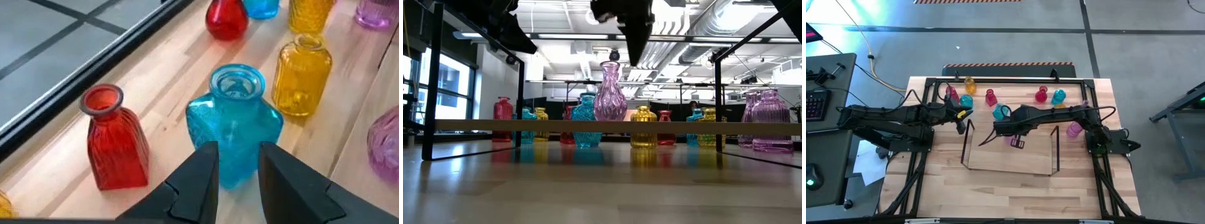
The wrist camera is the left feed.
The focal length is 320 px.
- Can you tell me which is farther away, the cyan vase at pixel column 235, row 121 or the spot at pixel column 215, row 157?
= cyan vase at pixel column 235, row 121
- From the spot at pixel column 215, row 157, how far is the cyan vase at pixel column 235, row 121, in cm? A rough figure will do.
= 18
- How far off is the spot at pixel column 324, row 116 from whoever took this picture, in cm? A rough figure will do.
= 40
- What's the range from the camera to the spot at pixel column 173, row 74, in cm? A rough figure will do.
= 46
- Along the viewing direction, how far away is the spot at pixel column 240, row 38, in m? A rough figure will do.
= 0.52
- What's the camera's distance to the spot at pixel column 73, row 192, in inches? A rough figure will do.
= 13
